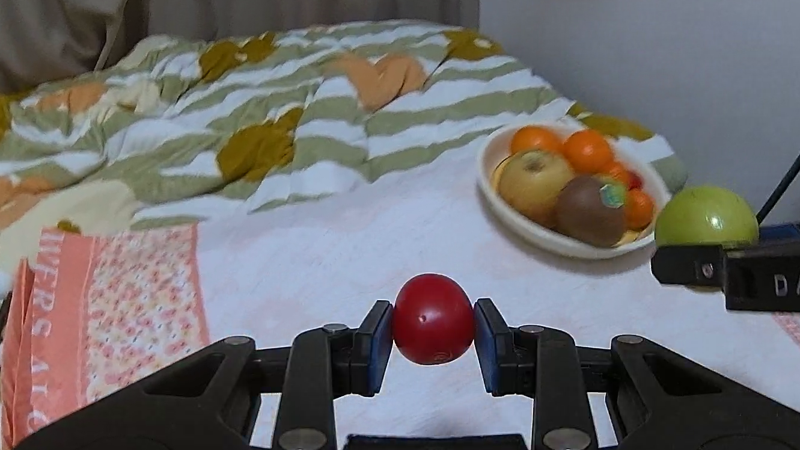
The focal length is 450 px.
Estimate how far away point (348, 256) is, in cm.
36.5
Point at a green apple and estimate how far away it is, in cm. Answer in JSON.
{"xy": [699, 215], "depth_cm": 18.3}
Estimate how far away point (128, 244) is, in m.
0.362
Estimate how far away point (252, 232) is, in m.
0.380
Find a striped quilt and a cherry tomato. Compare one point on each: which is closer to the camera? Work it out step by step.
Striped quilt: pixel (189, 130), depth ≈ 76.2 cm
Cherry tomato: pixel (433, 323), depth ≈ 14.2 cm
Comparison: 14.2 < 76.2
Closer to the camera: cherry tomato
